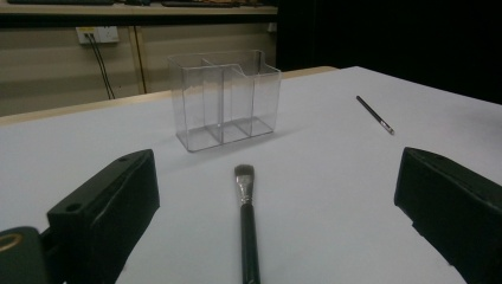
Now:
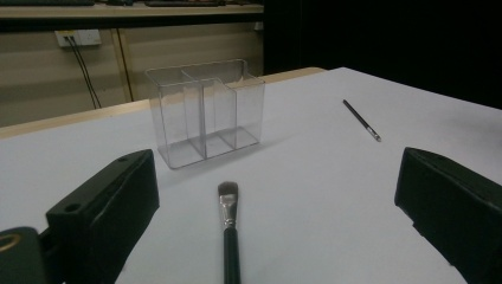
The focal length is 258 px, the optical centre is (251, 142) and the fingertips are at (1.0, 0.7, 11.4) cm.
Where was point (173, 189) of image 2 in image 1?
[190, 170]
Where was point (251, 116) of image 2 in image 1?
[267, 107]
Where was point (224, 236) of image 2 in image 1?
[241, 212]
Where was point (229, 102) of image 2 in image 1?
[246, 94]
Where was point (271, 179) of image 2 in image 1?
[286, 164]
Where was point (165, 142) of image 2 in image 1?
[184, 126]
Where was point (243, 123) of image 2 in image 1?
[258, 114]
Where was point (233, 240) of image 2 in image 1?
[250, 215]
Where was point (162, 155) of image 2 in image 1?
[181, 139]
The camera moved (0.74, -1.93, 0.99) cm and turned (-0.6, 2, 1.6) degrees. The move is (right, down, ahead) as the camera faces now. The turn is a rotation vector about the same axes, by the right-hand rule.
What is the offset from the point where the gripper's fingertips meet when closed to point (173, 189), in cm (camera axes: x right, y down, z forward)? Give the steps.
In image 1: (190, 170)
Lens distortion: small
Without the rotation = (190, 170) rotated by (0.6, -2, -1.6) degrees = (181, 169)
Shift in y = 169 - 189 = -20 px
Pixels from centre = 169 - 142 = 27 px
Depth = (focal length × move down - pixels from centre × move ahead) / shift = (258 × (-1.93) - 27 × 0.99) / (-20) = (-497.94 - 26.73) / (-20) = -524.67 / (-20) = 26.2 cm
Right of the camera = (x - centre x) × depth / focal length = (173 - 251) × 26.2 / 258 = -7.9 cm
Down from the camera = (y - centre y) × depth / focal length = (189 - 142) × 26.2 / 258 = 4.8 cm
From the fingertips = (right, down, depth) - fingertips = (-7.9, 4.8, 26.2) - (1.0, 0.7, 11.4) = (-8.9, 4.1, 14.8) cm
Is that point where the fingertips would close? no
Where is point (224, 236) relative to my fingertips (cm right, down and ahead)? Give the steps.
In image 1: (241, 212)
Lens distortion: small
Without the rotation = (241, 212) rotated by (0.6, -2, -1.6) degrees = (234, 210)
Shift in y = 210 - 236 = -26 px
Pixels from centre = 210 - 142 = 68 px
Depth = (focal length × move down - pixels from centre × move ahead) / shift = (258 × (-1.93) - 68 × 0.99) / (-26) = (-497.94 - 67.32) / (-26) = -565.26 / (-26) = 21.7 cm
Right of the camera = (x - centre x) × depth / focal length = (224 - 251) × 21.7 / 258 = -2.3 cm
Down from the camera = (y - centre y) × depth / focal length = (236 - 142) × 21.7 / 258 = 7.9 cm
From the fingertips = (right, down, depth) - fingertips = (-2.3, 7.9, 21.7) - (1.0, 0.7, 11.4) = (-3.3, 7.2, 10.3) cm
Is that point where the fingertips would close? no
